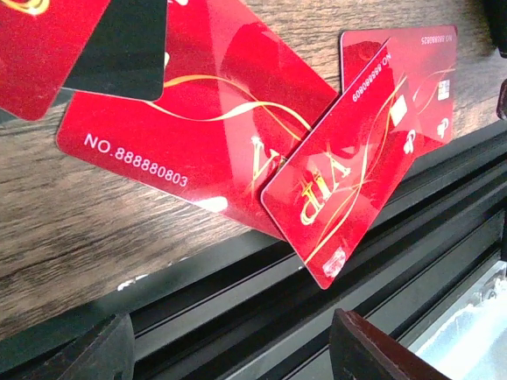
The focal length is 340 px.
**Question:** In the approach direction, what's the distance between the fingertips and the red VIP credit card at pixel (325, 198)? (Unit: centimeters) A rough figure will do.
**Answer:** 4cm

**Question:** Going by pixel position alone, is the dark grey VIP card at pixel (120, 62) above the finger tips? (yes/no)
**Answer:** yes

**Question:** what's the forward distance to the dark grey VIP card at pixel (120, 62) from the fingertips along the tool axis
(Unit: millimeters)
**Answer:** 9mm

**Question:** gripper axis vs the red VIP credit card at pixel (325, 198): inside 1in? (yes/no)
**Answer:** no

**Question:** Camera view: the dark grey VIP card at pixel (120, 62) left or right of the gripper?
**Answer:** left

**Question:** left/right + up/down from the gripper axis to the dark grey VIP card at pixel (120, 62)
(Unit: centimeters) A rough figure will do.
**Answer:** 2cm to the left, 7cm up

